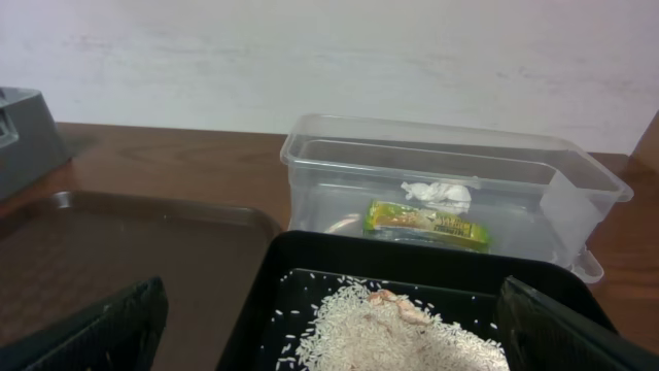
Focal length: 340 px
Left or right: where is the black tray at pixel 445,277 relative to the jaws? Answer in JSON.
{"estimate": "right"}
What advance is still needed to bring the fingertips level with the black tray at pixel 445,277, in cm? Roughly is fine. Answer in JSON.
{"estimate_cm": 17}
